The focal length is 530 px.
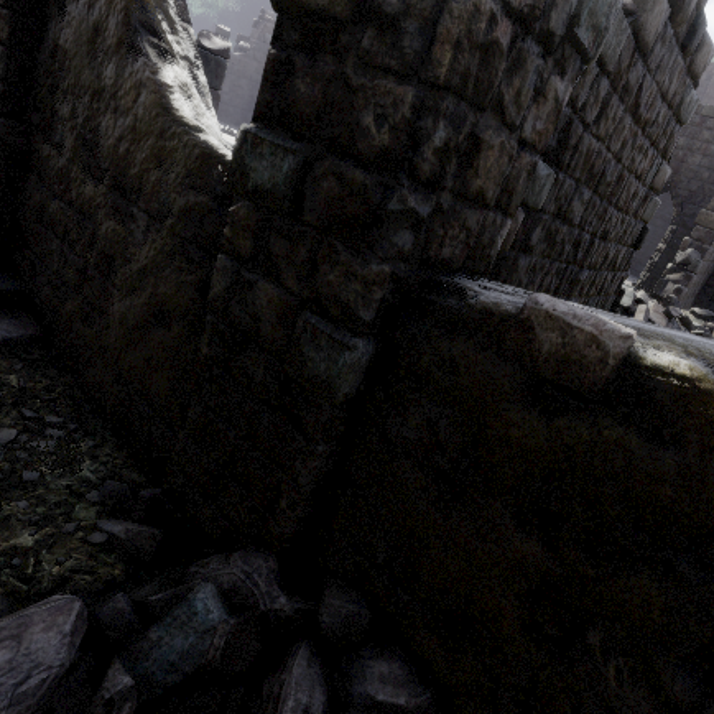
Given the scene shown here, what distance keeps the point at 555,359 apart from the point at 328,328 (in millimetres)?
1261

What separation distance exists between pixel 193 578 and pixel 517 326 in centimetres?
289

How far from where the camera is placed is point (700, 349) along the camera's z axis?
2.46m

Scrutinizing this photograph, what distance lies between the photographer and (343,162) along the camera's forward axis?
2880 mm

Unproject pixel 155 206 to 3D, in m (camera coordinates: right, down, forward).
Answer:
(-1.76, -1.33, 4.76)

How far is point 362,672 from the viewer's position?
333cm

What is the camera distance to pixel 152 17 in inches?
197

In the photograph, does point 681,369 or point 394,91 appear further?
point 394,91

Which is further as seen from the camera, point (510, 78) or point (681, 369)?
point (510, 78)

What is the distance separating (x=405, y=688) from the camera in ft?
10.3

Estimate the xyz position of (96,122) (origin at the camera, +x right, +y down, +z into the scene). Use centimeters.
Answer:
(-249, -226, 522)

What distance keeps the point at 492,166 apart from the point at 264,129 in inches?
55.4

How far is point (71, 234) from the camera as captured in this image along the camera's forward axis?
225 inches

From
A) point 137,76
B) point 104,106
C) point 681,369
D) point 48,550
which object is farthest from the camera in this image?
point 104,106

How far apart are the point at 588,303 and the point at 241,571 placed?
6384 millimetres

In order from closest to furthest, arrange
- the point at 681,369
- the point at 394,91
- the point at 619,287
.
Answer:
1. the point at 681,369
2. the point at 394,91
3. the point at 619,287

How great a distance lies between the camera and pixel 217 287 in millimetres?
3693

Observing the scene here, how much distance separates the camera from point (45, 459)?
4.83 m

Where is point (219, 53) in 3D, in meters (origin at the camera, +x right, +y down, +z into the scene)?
(-2.22, -4.96, 8.72)

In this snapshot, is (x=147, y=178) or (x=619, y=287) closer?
(x=147, y=178)

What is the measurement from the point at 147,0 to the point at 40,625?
5012 millimetres

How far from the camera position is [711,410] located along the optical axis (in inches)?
86.3

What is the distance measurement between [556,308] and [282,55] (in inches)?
84.6
